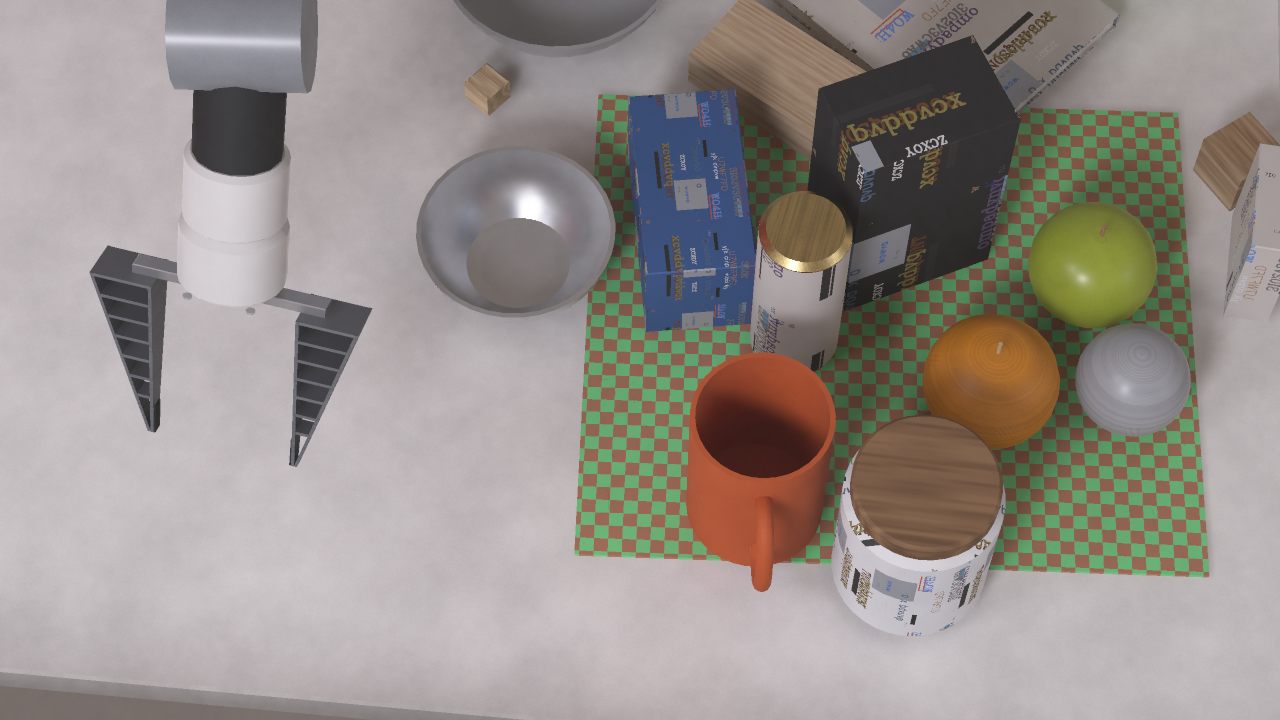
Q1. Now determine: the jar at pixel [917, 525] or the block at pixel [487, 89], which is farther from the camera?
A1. block

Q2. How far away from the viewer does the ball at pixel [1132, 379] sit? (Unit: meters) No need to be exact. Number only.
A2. 1.5

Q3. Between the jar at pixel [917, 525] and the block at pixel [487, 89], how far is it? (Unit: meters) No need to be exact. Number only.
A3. 0.4

